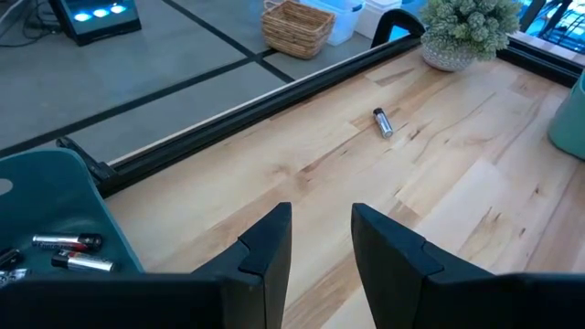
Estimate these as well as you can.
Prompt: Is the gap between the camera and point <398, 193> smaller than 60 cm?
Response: yes

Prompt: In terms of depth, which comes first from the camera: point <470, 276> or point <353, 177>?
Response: Of point <353, 177> and point <470, 276>, the one nearer the lens is point <470, 276>.

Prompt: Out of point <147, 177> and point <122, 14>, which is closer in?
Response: Checking point <147, 177> against point <122, 14>, the one with less depth is point <147, 177>.

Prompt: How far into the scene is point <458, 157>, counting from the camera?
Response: Point <458, 157> lies at roughly 38.3 cm from the camera.

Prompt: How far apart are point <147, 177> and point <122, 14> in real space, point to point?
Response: Measured point to point, point <147, 177> and point <122, 14> are 242.1 cm apart.

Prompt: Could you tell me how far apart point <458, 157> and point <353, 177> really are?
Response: distance from point <458, 157> to point <353, 177> is roughly 15.3 cm

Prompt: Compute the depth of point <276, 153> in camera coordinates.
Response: Seen from the camera, point <276, 153> lies at a depth of 35.6 cm.

